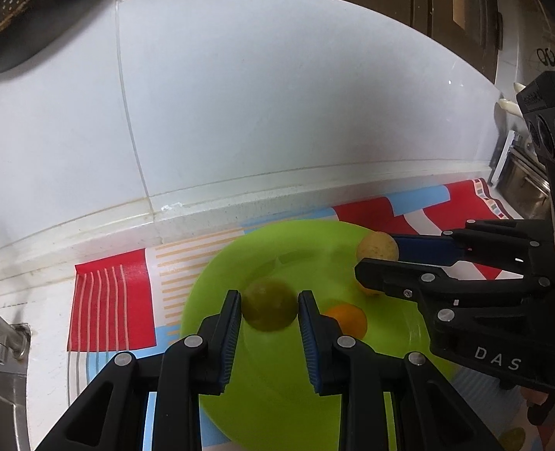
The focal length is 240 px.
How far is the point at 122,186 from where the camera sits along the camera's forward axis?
181 mm

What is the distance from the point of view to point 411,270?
0.104 m

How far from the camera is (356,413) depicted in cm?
4.3

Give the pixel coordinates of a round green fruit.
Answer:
(269,308)

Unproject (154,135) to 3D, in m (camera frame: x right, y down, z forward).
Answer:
(-0.101, -0.076, 0.168)

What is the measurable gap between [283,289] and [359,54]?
225mm

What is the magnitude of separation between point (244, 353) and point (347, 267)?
11.8cm

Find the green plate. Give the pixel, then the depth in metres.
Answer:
(272, 431), 0.100 metres

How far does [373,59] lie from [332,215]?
0.179 meters

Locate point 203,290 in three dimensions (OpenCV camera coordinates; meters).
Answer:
(-0.057, 0.050, 0.174)

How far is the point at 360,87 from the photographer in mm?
205

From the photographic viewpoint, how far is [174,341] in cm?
15.6

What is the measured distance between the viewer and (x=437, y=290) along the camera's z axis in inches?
3.25

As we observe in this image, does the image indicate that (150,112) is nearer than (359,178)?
Yes

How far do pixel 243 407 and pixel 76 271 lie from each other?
8.14 inches

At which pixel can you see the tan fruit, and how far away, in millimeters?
(376, 246), 140 millimeters

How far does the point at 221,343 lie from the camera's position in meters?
0.074

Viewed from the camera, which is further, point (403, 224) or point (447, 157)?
point (447, 157)

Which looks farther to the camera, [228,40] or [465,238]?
[228,40]

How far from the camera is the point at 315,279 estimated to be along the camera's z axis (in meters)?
0.202
